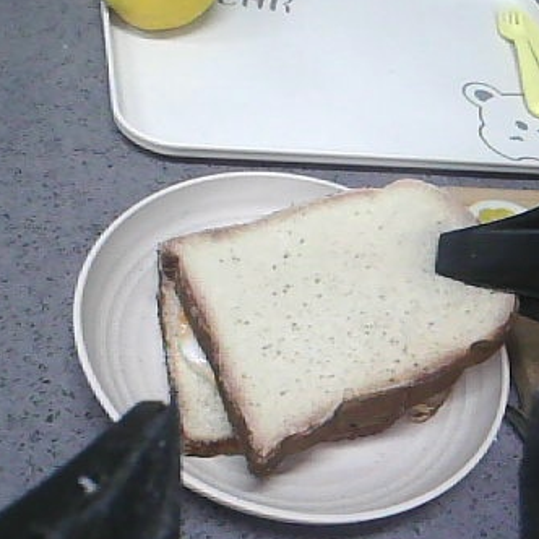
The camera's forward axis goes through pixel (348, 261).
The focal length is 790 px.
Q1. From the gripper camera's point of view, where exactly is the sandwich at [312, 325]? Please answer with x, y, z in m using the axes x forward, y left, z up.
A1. 0.319, 0.015, -0.026

